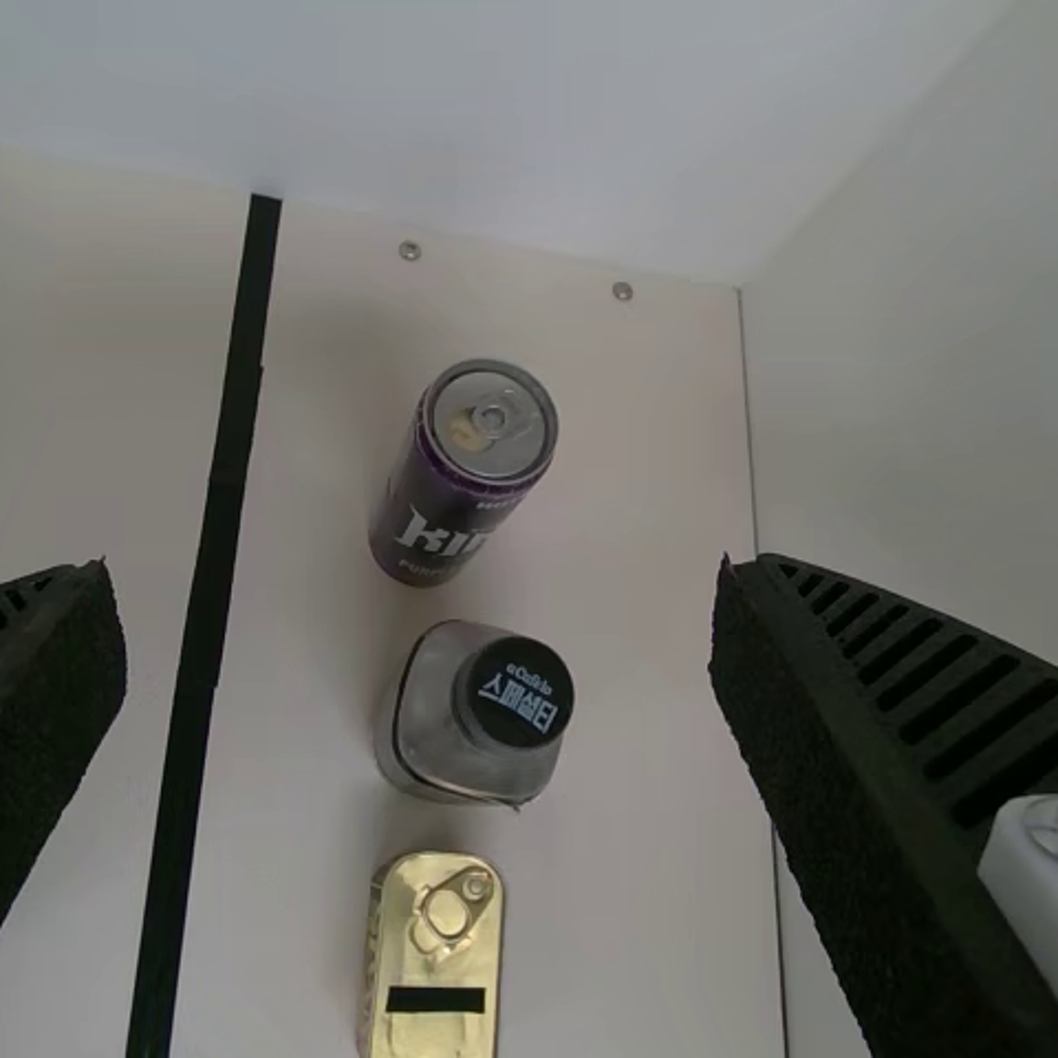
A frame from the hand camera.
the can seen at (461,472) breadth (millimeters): 52
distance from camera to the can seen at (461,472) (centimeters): 33.2
